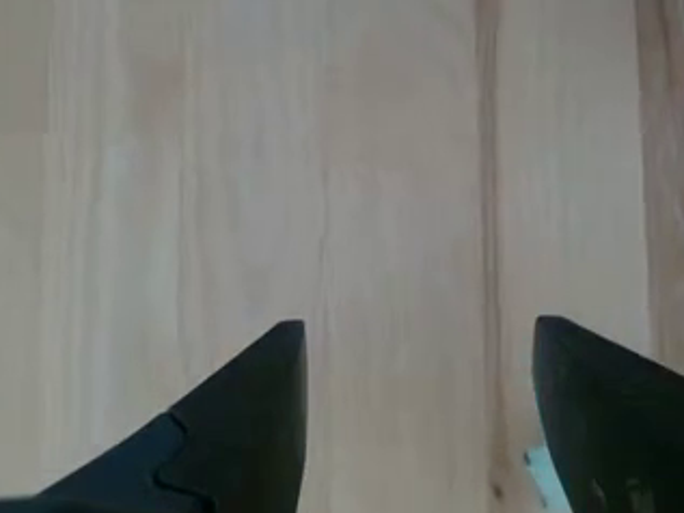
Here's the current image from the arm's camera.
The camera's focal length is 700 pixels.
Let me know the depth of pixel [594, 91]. 20.9 centimeters.
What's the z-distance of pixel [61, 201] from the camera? 22.8 centimeters.
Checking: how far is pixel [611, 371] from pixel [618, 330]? 13.1 centimeters.
